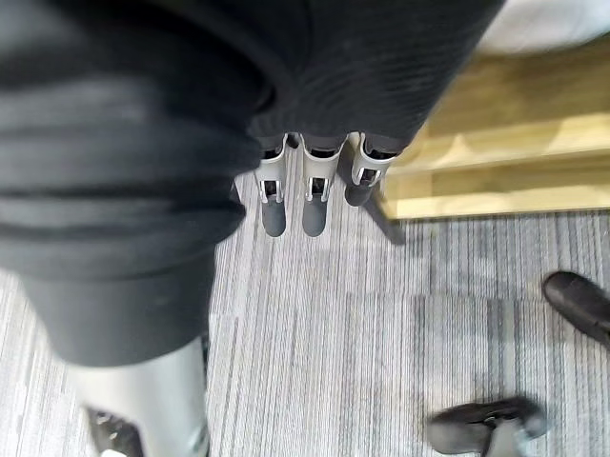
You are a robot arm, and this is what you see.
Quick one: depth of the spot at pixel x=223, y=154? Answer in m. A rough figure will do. 0.05m
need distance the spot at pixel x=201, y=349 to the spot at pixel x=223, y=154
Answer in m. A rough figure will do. 0.04m
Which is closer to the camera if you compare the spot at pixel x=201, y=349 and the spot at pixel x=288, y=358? the spot at pixel x=201, y=349
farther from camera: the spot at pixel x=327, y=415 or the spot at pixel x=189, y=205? the spot at pixel x=327, y=415
